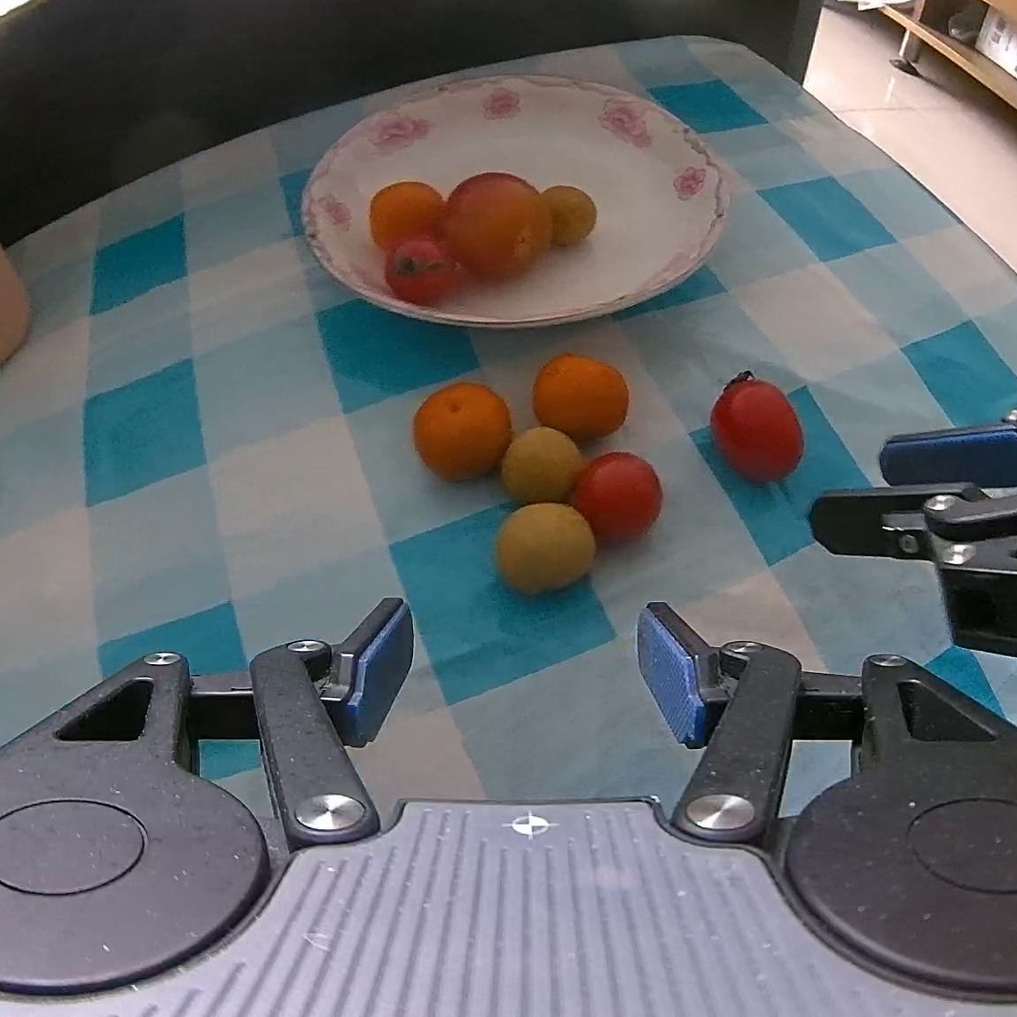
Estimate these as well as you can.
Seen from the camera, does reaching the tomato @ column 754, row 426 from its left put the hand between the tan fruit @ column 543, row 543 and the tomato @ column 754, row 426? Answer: yes
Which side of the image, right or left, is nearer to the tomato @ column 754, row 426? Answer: right
